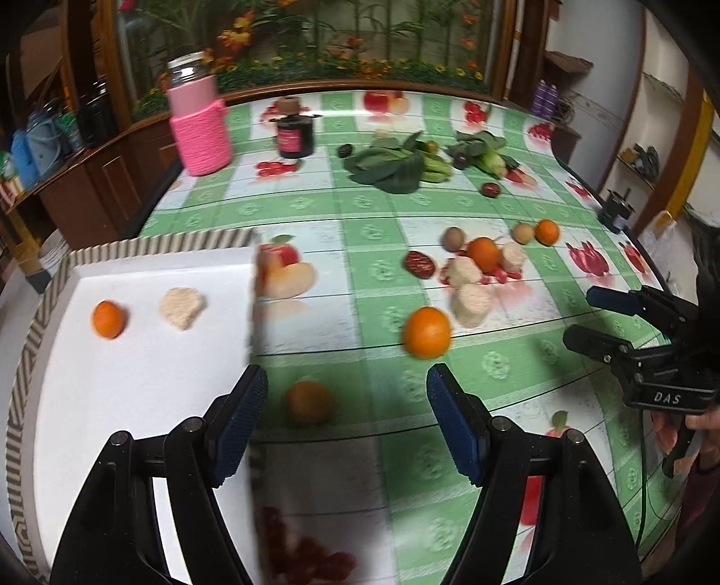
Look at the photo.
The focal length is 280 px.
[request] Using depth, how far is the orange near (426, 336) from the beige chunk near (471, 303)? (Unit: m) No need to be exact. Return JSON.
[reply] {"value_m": 0.05}
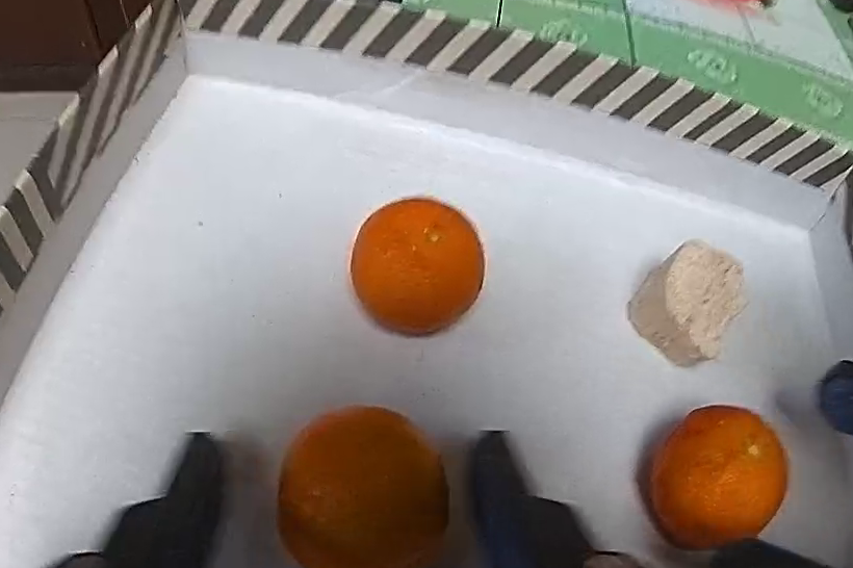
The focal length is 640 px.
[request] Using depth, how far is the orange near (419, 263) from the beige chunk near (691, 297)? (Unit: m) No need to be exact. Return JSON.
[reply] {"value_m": 0.07}
